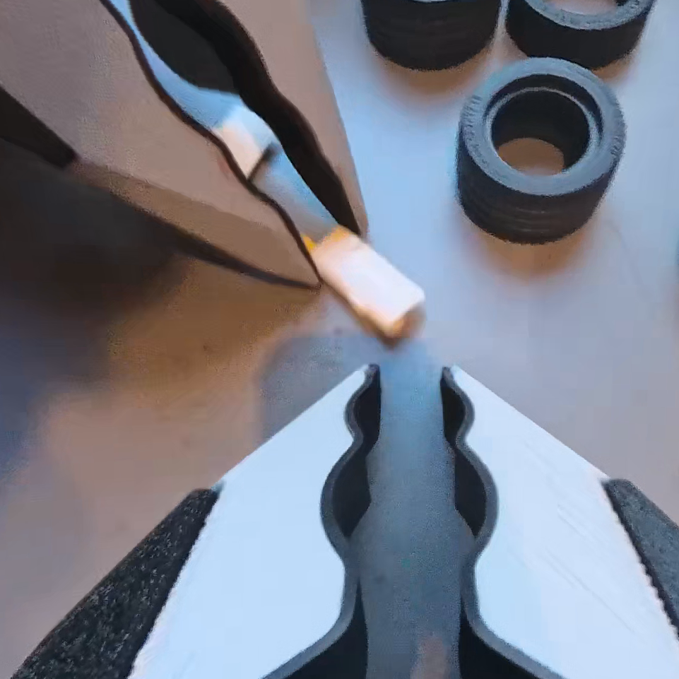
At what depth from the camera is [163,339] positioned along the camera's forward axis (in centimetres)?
17.3

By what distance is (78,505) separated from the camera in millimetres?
158

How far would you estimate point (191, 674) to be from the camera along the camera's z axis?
0.207 ft

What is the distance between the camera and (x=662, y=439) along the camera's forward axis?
0.452 feet

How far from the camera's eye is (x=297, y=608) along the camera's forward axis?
0.07 m

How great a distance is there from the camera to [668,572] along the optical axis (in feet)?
0.23

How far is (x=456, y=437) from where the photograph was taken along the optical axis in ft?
0.40

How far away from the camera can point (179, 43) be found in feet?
0.57

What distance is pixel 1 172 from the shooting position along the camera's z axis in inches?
8.02
